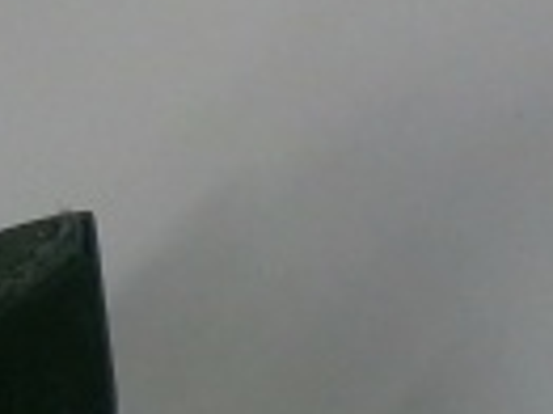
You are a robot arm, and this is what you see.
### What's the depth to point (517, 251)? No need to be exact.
14 cm.

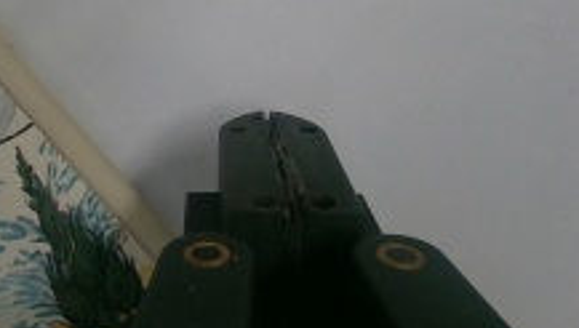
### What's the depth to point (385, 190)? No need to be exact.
13 cm.

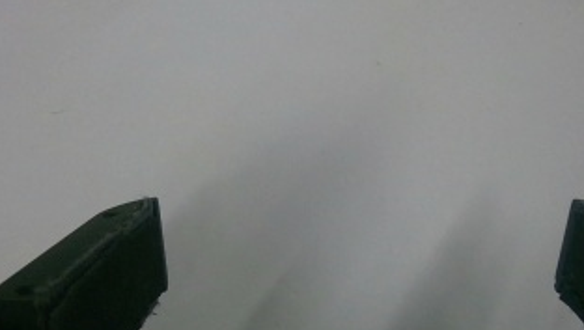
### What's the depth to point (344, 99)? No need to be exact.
17 cm.

